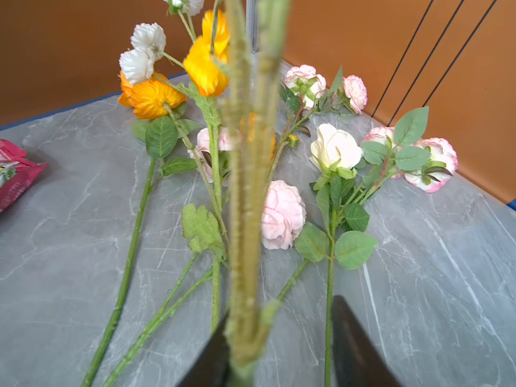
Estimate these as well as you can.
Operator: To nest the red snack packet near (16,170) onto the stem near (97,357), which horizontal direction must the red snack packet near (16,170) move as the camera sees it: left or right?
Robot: right
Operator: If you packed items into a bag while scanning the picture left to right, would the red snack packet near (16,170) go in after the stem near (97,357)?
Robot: no
